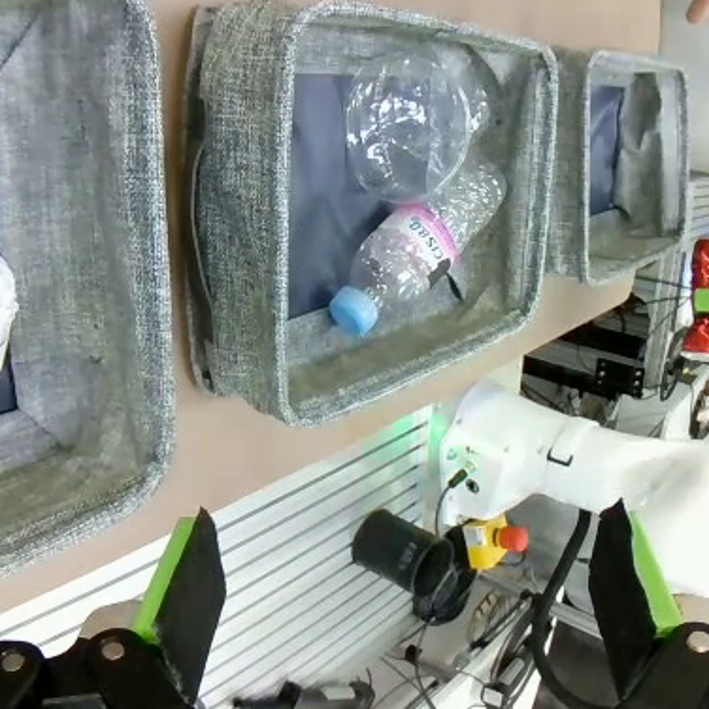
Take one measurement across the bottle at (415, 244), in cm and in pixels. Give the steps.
Actual span ≈ 5.4 cm
Edges: (387, 218), (445, 272)
Span in the image = √((445 − 387)² + (272 − 218)²) = 79 px
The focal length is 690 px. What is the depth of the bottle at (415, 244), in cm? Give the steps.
Distance from the camera = focal length × actual span / span in the image = 690 × 5.4 / 79 = 47.2 cm
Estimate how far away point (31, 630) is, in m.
0.502
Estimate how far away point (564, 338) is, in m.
2.032
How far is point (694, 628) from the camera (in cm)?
9.4
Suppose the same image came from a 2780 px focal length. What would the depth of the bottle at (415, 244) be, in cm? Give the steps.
Distance from the camera = focal length × actual span / span in the image = 2780 × 5.4 / 79 = 190.0 cm
